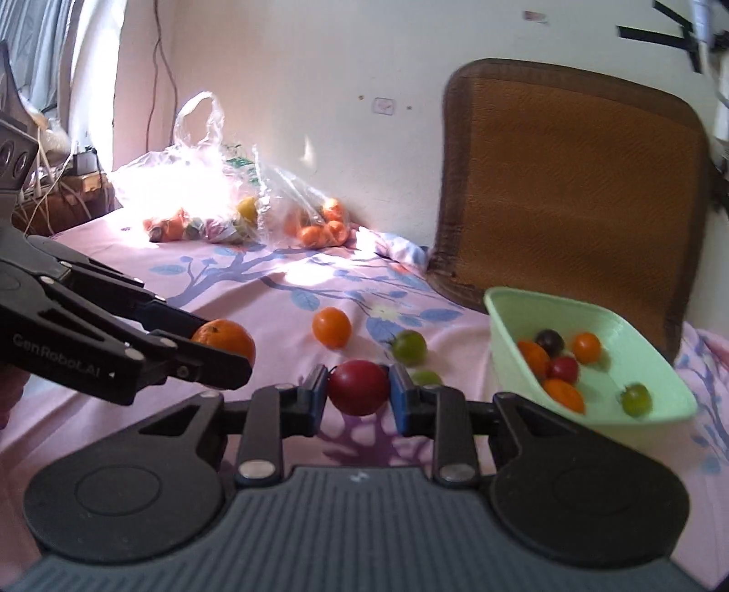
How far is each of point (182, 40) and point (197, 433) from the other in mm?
849

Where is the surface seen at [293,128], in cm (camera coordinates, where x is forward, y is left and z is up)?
(51.1, 10.4, 27.1)

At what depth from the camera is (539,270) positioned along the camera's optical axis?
390 millimetres

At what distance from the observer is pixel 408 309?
342 millimetres

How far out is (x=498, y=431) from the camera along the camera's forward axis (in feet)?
0.26

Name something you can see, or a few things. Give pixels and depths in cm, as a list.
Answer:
- red tomato (359, 387): 12.8 cm
- orange tomato (331, 327): 25.6 cm

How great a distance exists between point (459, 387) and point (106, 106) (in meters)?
0.85

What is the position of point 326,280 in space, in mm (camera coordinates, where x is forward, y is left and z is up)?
(374, 32, 13)

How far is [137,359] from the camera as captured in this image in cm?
8.8

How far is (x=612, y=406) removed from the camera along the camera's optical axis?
216 millimetres

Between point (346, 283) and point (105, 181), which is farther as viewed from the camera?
point (105, 181)

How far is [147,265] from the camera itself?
34.8 centimetres

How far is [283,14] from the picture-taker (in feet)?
1.41

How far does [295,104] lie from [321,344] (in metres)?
0.42

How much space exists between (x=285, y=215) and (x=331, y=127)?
6.68 inches

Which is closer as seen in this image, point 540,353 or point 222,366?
point 222,366

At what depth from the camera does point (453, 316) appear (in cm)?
33.8

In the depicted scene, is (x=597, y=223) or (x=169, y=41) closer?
(x=597, y=223)
